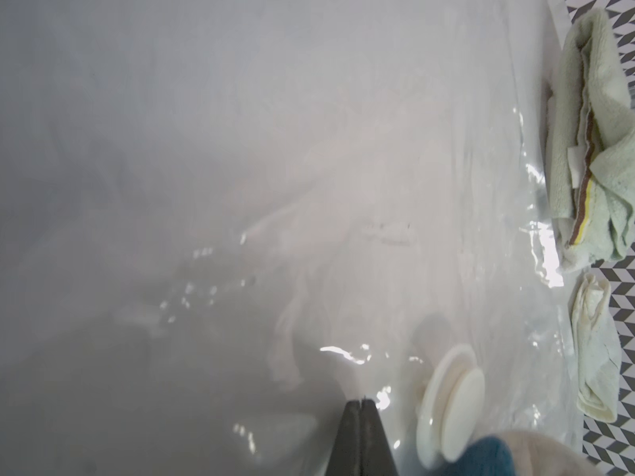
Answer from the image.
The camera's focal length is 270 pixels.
Question: depth from camera for the point at column 453, row 183
Answer in metres. Just the number.
Answer: 0.135

Question: How far does the camera sit from the point at column 581, row 377? Answer in metres. Just the number.
Answer: 0.346

Question: Which is the far one, the point at column 275, row 87 or the point at column 486, row 169?
Answer: point at column 486, row 169

Question: Camera-to-point at column 621, row 198 range? Answer in metres. Just the number.
Answer: 0.206

Question: How far are the point at column 621, row 198 and the point at column 486, row 169 from each other? Answer in metres. Just the number.
Answer: 0.153

Question: Give me the direct distance from the point at column 387, row 415 to the point at column 581, row 377. Answer in metres. Just the number.
Answer: 0.432

